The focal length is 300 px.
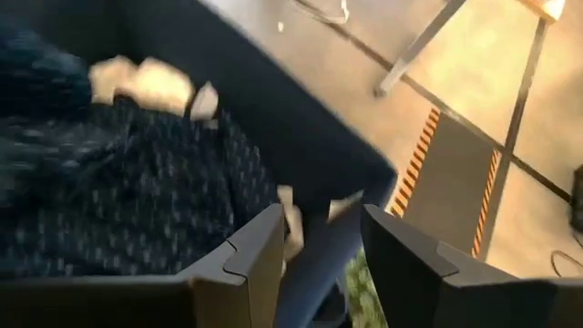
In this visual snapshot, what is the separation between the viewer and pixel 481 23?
2.460m

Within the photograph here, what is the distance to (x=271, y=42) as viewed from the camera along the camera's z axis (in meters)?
1.702

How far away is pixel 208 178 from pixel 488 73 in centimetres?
256.0

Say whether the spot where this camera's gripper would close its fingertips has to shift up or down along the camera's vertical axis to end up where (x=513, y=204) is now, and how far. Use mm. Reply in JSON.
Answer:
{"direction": "down", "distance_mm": 218}

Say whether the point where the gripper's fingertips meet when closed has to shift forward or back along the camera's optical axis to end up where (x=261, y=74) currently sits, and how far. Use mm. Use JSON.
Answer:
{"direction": "forward", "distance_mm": 190}

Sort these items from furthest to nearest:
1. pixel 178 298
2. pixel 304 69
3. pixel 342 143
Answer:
pixel 304 69 → pixel 342 143 → pixel 178 298

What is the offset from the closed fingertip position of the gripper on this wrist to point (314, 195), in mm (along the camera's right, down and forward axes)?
(15, 19, 257)

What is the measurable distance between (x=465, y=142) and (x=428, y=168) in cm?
38.6

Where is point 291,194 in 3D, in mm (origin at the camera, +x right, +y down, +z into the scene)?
(-2, 38, 386)

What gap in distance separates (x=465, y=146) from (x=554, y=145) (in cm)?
85.2

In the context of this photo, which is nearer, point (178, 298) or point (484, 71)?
point (178, 298)

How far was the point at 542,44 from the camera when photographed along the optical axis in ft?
8.598

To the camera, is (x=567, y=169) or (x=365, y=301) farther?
(x=567, y=169)

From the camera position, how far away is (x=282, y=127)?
332mm

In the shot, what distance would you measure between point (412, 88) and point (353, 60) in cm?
42.0

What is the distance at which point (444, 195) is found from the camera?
1623 millimetres

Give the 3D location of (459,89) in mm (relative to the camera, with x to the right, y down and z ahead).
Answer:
(1147, -522, 2030)

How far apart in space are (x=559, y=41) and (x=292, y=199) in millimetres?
3618

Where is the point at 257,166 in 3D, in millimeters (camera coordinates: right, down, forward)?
(-42, 1, 338)

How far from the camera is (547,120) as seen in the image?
2198 mm

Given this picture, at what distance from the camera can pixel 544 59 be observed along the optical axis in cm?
252.7

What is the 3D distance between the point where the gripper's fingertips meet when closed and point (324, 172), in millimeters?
228

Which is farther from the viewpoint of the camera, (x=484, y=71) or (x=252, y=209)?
(x=484, y=71)

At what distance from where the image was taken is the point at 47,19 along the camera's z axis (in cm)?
30.0

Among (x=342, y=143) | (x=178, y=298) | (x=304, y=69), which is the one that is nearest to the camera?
(x=178, y=298)

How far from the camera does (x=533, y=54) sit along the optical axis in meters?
2.510

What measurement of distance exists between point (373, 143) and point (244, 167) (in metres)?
1.387
